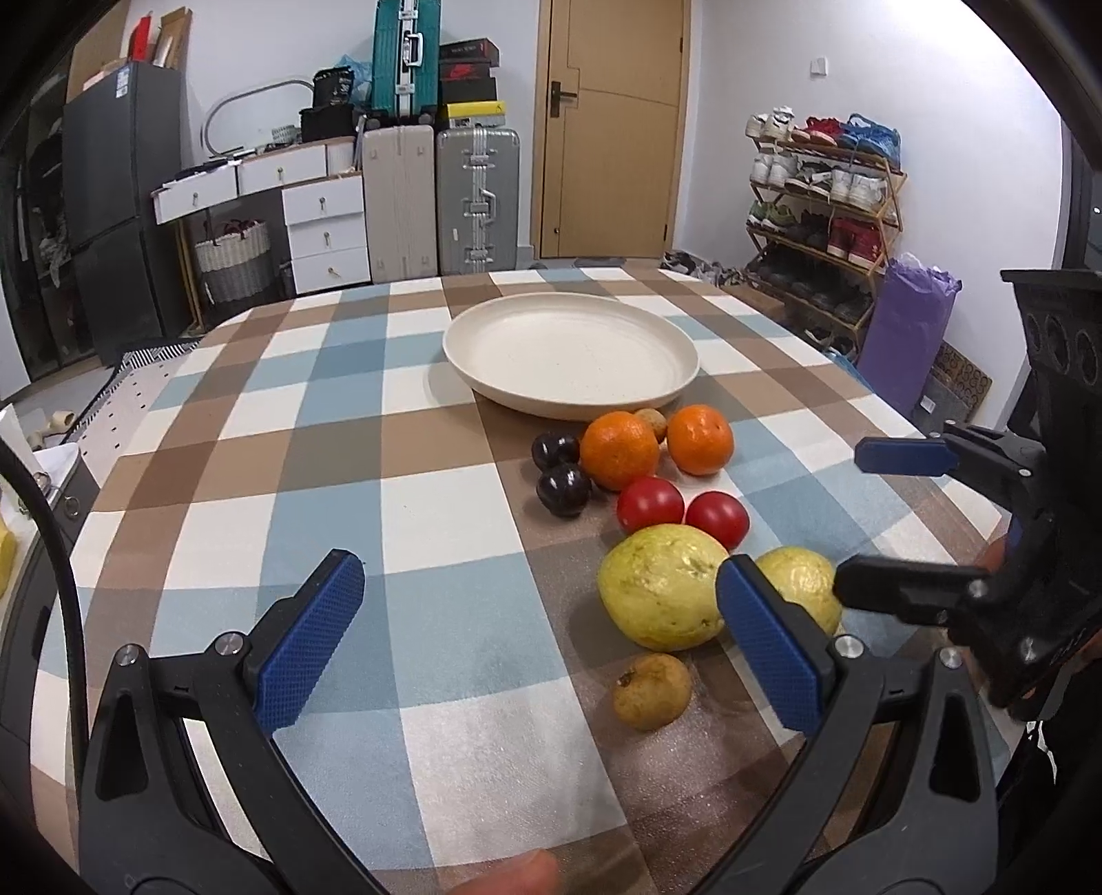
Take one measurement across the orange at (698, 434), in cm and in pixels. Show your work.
Actual span ≈ 4.0 cm
Edges: (691, 405), (708, 474)
Span in the image = √((708 − 691)² + (474 − 405)²) = 71 px
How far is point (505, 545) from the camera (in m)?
0.194
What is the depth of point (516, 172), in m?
1.520
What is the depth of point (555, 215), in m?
2.173
